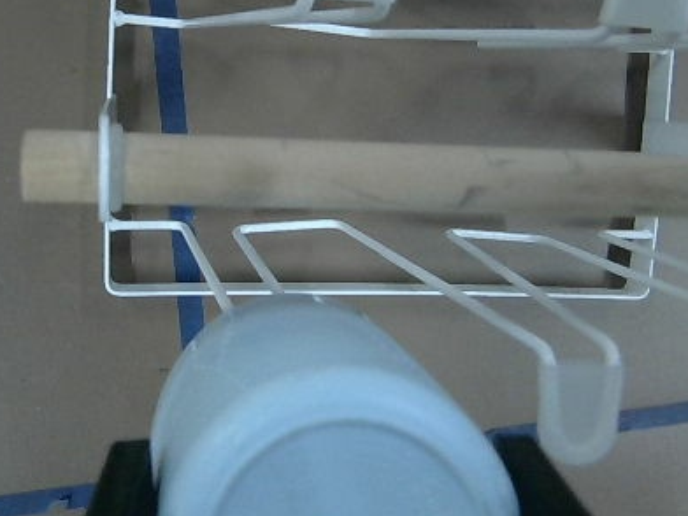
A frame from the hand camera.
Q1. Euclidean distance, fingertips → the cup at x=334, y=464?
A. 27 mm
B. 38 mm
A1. B

